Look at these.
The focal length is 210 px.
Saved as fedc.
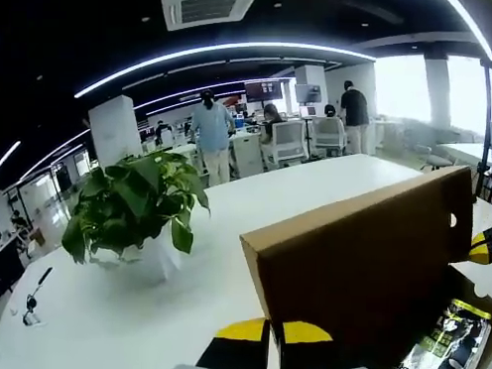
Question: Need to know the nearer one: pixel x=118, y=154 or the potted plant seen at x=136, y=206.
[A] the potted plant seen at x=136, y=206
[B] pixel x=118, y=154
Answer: [A] the potted plant seen at x=136, y=206

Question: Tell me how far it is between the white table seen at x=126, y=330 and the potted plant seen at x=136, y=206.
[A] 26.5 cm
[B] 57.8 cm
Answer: [A] 26.5 cm

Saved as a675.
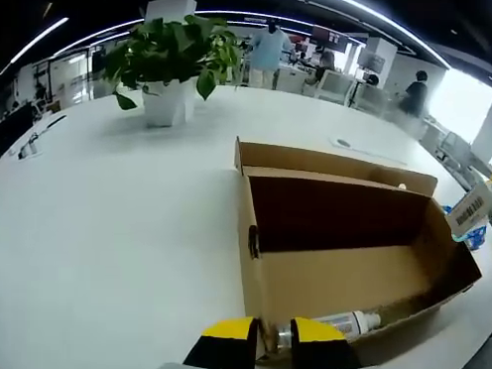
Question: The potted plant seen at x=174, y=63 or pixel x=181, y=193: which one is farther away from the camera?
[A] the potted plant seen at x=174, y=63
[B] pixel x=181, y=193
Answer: [A] the potted plant seen at x=174, y=63

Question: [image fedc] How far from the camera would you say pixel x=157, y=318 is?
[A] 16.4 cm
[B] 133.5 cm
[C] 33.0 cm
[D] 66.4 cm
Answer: [C] 33.0 cm

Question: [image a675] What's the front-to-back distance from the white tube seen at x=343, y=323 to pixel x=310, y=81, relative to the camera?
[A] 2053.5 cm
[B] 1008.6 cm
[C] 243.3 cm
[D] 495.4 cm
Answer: [C] 243.3 cm

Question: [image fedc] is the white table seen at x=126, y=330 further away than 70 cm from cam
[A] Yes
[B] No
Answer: [B] No

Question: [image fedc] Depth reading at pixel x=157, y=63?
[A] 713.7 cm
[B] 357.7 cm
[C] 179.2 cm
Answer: [B] 357.7 cm

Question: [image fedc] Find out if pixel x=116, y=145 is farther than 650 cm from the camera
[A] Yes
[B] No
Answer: [B] No

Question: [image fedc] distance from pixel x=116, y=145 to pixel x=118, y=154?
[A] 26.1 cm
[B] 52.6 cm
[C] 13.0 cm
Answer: [A] 26.1 cm

